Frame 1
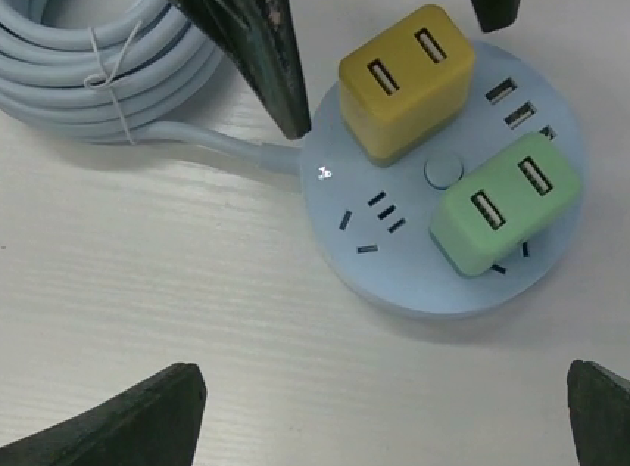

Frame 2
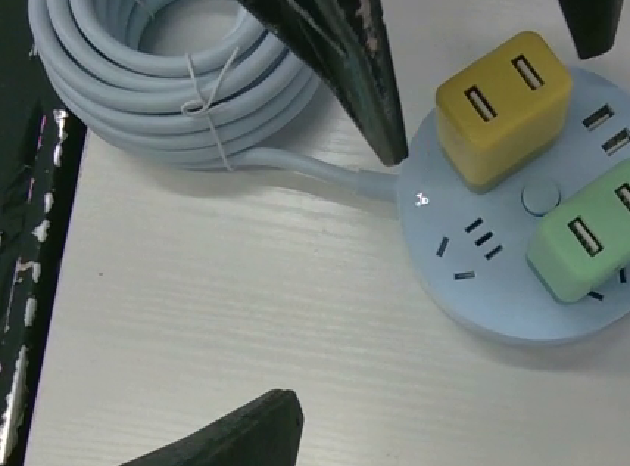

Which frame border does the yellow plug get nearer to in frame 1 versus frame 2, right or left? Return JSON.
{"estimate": "left"}
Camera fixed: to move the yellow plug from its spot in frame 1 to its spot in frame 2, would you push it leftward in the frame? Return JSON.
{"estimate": "no"}
